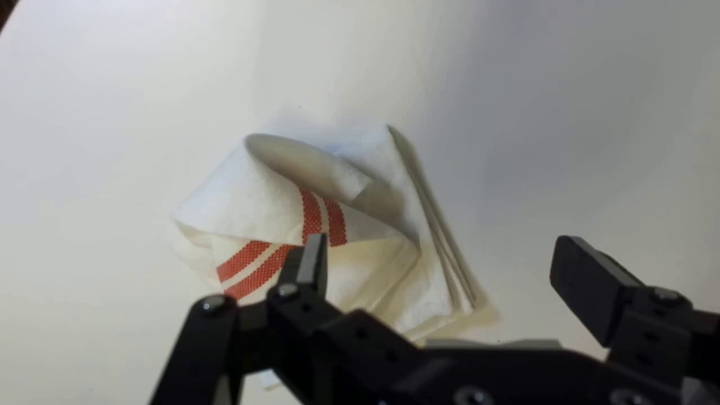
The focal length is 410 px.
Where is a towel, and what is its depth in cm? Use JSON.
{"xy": [288, 190], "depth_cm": 21.0}
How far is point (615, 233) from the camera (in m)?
0.256
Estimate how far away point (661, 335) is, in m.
0.092
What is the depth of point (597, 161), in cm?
24.4
